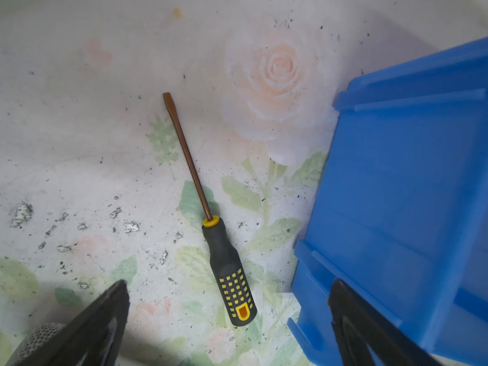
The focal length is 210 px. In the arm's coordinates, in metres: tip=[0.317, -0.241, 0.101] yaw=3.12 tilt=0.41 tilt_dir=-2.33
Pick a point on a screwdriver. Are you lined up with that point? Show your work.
Screwdriver: at (224, 261)
Spot straight below the gripper: (203, 229)
Error right in the image ~ 0.014 m
Error up in the image ~ -0.023 m
Image right, in the arm's axes = (cos(yaw), sin(yaw)) = (cos(3.12), sin(3.12)) = (-1.000, 0.022)
Image up, in the arm's axes = (-sin(yaw), cos(yaw)) = (-0.022, -1.000)
Move = error right * image right + error up * image up = 0.014 * (-1.000, 0.022) + (-0.023) * (-0.022, -1.000) = (-0.013, 0.023) m
Target = tip + move = (0.317, -0.241) + (-0.013, 0.023) = (0.304, -0.218) m
Distance to move = sqrt((-0.013)**2 + 0.023**2) = 0.026 m
Lined up (within 0.02 m)? 0.026 >= 0.02, so no
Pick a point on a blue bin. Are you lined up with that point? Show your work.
Blue bin: at (419, 226)
Spot straight below the gripper: (203, 229)
Error right in the image ~ 0.112 m
Error up in the image ~ 0.020 m
Image right, in the arm's axes = (cos(yaw), sin(yaw)) = (cos(3.12), sin(3.12)) = (-1.000, 0.022)
Image up, in the arm's axes = (-sin(yaw), cos(yaw)) = (-0.022, -1.000)
Move = error right * image right + error up * image up = 0.112 * (-1.000, 0.022) + 0.020 * (-0.022, -1.000) = (-0.112, -0.018) m
Target = tip + move = (0.317, -0.241) + (-0.112, -0.018) = (0.205, -0.259) m
Distance to move = sqrt((-0.112)**2 + (-0.018)**2) = 0.113 m
Lined up (within 0.02 m)? 0.113 >= 0.02, so no
